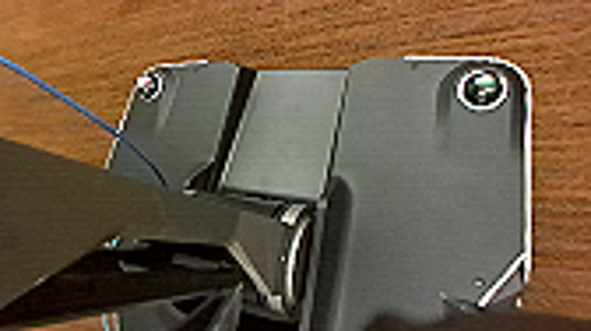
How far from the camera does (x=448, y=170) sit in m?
0.394

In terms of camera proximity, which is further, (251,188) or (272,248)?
(251,188)

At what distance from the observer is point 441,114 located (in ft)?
1.352

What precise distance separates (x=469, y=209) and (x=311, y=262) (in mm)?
199

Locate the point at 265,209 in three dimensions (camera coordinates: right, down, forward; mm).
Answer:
(-34, 51, 370)

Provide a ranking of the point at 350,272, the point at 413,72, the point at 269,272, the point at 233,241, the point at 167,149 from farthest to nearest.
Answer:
the point at 167,149, the point at 413,72, the point at 350,272, the point at 269,272, the point at 233,241

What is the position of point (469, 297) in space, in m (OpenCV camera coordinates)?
(0.197, 0.149, 0.358)

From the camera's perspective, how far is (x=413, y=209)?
39.4 cm

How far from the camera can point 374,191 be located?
40.8 cm

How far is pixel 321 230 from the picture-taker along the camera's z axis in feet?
1.309

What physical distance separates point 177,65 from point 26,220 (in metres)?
0.484

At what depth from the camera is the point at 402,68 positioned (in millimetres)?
448

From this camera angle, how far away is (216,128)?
51.9 cm

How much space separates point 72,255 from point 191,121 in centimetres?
38.1

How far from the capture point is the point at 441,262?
0.375 metres

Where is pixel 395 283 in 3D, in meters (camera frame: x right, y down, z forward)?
(0.121, 0.141, 0.379)

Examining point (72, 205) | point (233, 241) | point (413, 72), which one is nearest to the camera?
point (72, 205)

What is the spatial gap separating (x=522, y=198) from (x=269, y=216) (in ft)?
0.953

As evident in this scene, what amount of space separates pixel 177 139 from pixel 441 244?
43.1 cm

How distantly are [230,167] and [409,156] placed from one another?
0.274 m

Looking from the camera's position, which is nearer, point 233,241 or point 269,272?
point 233,241

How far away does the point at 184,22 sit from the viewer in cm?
89.0

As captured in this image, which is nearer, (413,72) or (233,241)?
(233,241)
